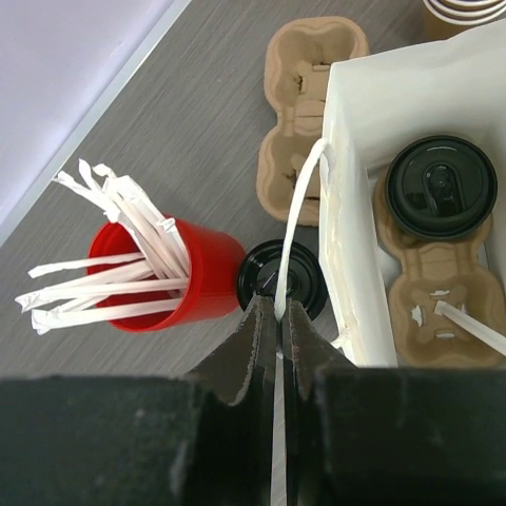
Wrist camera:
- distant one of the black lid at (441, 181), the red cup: The red cup.
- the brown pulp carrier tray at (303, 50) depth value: 17.7 inches.
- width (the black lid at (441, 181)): 3.4 inches.
